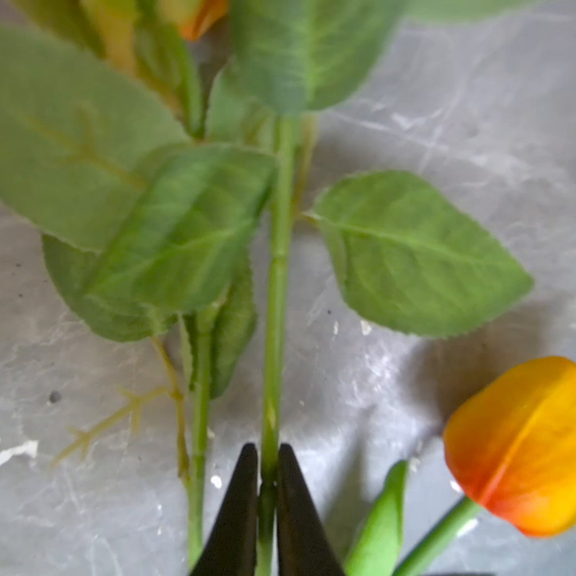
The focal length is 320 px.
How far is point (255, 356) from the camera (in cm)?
10.9
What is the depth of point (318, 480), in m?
0.115
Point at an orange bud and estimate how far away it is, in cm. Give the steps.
Position in the image: (535, 435)
Edges: (493, 513), (572, 361)
Span in the image = √((572 − 493)² + (513 − 361)²) = 171 px
Actual span ≈ 4.3 cm
Distance = focal length × actual span ÷ span in the image = 320 × 4.3 ÷ 171 = 8.0 cm
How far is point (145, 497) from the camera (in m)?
0.118
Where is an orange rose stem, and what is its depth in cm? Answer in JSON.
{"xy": [465, 510], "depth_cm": 11.3}
